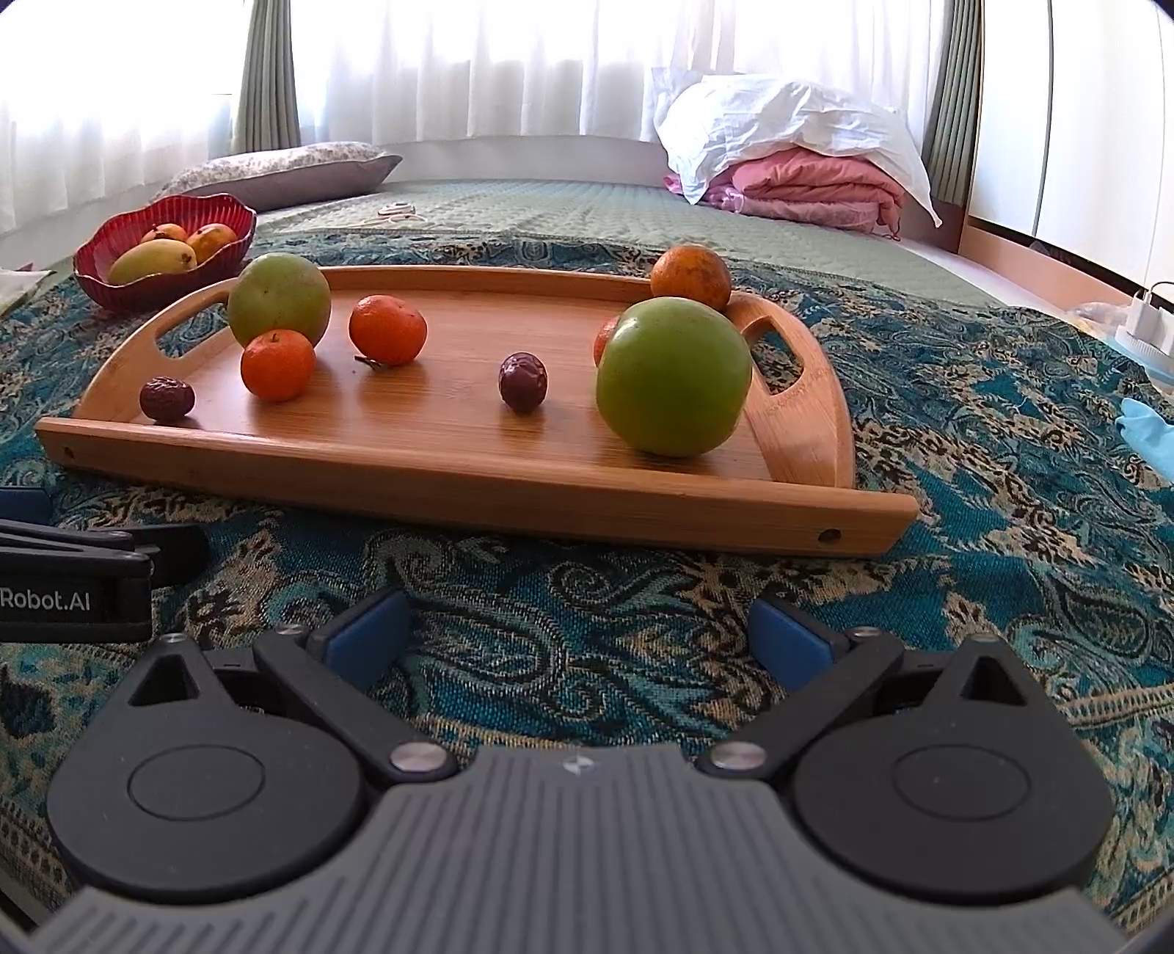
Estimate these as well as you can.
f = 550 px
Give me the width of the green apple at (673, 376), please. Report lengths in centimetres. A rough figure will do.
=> 5cm
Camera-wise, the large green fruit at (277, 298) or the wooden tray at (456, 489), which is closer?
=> the wooden tray
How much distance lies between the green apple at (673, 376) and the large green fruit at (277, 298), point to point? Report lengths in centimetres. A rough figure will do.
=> 19cm
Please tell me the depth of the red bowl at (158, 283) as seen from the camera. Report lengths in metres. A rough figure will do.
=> 0.38m
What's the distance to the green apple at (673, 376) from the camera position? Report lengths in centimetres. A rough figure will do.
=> 18cm
